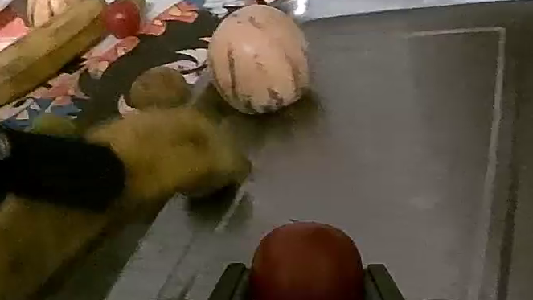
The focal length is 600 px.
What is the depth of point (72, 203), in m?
0.16
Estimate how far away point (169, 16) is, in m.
0.43
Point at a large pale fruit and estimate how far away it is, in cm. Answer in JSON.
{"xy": [256, 47], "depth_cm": 27.5}
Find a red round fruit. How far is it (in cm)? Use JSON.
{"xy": [305, 269], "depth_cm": 13.0}
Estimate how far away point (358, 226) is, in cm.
21.8
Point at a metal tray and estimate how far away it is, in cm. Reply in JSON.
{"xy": [457, 130], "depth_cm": 24.8}
